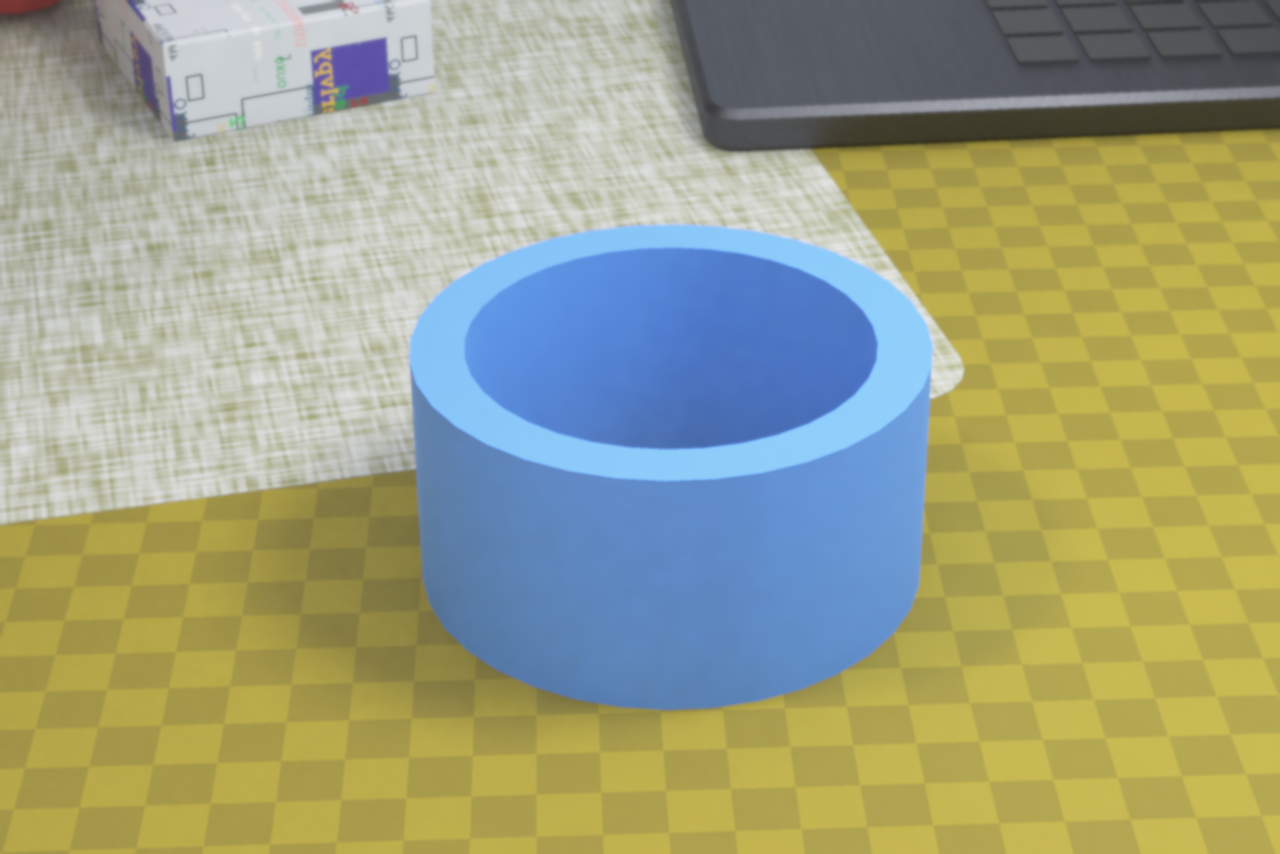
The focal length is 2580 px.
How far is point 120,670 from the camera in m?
0.47

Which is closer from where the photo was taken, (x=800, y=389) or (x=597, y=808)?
(x=597, y=808)

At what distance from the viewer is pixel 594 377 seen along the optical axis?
0.52 metres

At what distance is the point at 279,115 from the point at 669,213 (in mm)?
115

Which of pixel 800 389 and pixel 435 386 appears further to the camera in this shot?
pixel 800 389

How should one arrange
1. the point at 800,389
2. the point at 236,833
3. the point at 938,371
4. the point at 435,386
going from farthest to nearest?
the point at 938,371, the point at 800,389, the point at 435,386, the point at 236,833

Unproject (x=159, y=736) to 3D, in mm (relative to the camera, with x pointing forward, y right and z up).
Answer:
(453, -84, -54)

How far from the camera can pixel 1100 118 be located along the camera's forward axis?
659mm

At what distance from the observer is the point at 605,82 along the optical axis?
696mm

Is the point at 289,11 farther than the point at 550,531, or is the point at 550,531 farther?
the point at 289,11

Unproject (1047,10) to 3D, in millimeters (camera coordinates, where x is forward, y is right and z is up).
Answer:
(703, 111, 113)

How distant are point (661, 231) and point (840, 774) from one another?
0.12m

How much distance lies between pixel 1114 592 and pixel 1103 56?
22.9 centimetres

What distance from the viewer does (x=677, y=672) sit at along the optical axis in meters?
0.45

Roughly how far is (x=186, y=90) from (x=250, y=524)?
0.610 feet

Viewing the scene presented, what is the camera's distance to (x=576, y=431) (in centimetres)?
52.2

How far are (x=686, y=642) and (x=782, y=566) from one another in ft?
0.07

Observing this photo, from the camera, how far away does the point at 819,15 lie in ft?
2.31

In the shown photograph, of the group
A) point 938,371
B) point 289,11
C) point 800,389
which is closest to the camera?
point 800,389

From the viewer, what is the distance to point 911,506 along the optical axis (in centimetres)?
46.9

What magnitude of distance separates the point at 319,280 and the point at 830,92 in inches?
5.77

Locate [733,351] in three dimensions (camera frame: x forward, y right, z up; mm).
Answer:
(516, 19, 15)

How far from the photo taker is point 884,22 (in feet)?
2.29
